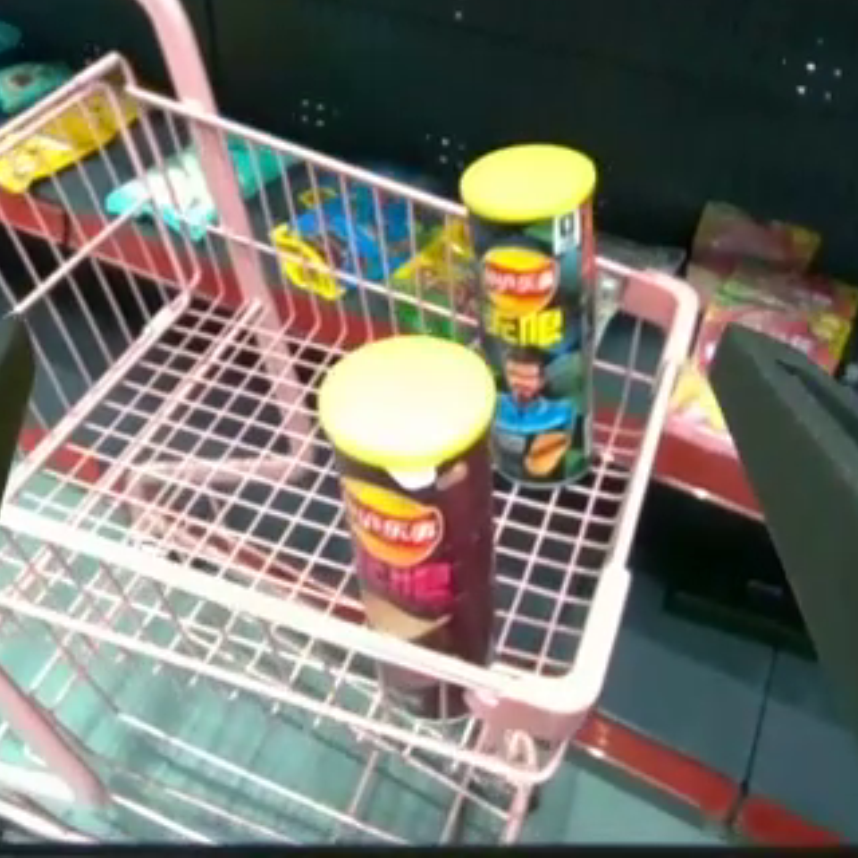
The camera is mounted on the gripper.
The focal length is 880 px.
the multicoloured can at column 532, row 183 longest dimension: 20.7 cm
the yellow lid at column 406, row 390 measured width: 6.7 cm
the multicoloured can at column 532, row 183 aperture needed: 6.2 cm
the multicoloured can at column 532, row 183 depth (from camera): 45.6 cm
